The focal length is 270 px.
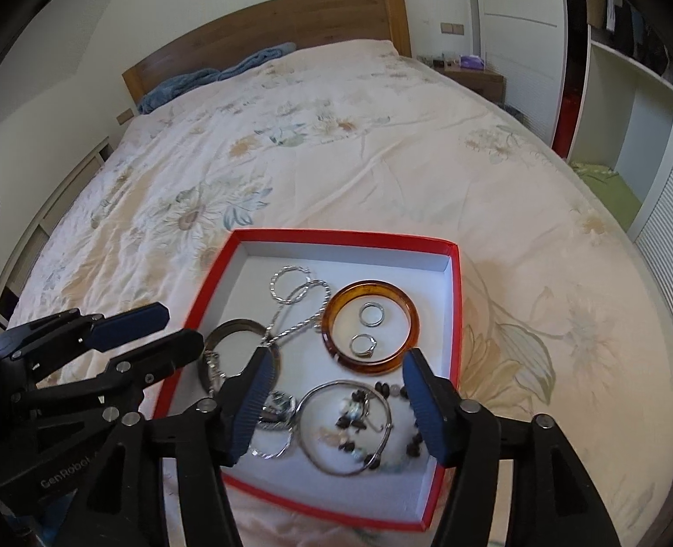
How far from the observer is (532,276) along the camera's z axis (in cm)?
18.9

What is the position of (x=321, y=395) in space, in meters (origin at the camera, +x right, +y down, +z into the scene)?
(-0.011, 0.089, 0.183)

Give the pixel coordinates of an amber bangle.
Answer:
[413,324]

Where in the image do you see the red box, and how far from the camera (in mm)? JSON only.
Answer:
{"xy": [457, 318], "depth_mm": 166}

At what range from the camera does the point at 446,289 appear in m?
0.212

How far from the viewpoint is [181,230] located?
0.333m

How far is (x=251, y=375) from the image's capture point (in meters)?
0.092

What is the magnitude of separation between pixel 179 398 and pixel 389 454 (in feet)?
0.560

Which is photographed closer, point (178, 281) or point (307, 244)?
point (307, 244)

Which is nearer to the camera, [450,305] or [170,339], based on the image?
[170,339]

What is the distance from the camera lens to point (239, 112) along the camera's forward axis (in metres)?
0.657

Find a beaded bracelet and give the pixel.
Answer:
[354, 412]

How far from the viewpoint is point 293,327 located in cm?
21.7

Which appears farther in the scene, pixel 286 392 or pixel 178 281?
pixel 178 281

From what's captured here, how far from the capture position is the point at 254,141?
46.7 centimetres

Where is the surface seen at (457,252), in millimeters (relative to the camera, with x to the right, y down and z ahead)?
(92, -17, 192)

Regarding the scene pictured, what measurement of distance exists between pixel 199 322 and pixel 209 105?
3.312 feet

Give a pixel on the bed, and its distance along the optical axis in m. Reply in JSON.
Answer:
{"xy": [375, 160], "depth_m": 0.326}

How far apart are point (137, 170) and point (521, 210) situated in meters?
0.913

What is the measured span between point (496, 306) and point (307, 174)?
0.274 metres

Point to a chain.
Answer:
[299,311]

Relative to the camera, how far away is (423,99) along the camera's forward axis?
0.485 meters
